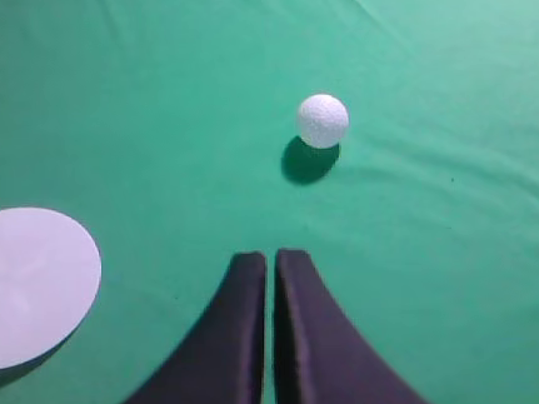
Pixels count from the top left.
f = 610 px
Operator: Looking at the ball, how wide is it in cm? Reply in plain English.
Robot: About 3.6 centimeters, judging by the image.
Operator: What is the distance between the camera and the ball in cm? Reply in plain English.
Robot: Depth: 43.9 centimeters.
